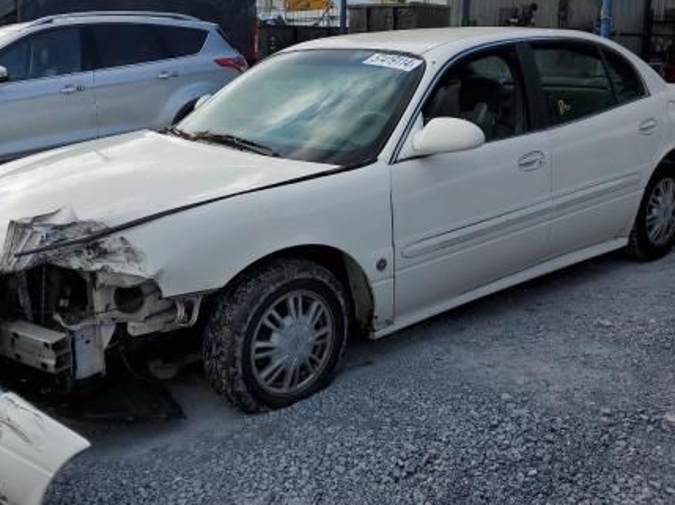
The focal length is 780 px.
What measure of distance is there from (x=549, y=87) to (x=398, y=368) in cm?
181

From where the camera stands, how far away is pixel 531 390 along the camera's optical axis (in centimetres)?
350

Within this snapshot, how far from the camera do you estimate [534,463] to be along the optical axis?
295 cm

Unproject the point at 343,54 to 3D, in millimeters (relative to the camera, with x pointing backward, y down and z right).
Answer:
(-4141, -1062, 34)

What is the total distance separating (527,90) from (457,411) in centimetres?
186

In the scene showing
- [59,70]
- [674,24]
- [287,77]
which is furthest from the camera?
[674,24]

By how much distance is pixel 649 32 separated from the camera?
23.3 metres

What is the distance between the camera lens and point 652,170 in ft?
16.2

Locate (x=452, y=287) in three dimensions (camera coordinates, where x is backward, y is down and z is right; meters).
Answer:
(-3.89, 0.17, 0.56)

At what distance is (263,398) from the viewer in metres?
3.24

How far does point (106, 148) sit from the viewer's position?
12.6ft

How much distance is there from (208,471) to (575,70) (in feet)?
10.3

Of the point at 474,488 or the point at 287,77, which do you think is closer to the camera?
the point at 474,488

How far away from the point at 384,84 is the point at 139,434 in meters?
1.97

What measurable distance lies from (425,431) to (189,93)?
5.37 m

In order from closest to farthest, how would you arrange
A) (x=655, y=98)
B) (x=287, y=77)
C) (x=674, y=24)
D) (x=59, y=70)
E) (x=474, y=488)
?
(x=474, y=488)
(x=287, y=77)
(x=655, y=98)
(x=59, y=70)
(x=674, y=24)

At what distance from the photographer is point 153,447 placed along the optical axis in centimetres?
308

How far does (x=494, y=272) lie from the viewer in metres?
4.10

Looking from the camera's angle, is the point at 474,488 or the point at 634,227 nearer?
the point at 474,488

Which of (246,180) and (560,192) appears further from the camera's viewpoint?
(560,192)

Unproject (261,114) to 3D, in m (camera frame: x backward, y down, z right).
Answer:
(-3.96, -0.71, -0.39)

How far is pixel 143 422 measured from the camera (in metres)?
3.25

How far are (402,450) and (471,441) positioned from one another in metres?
0.28
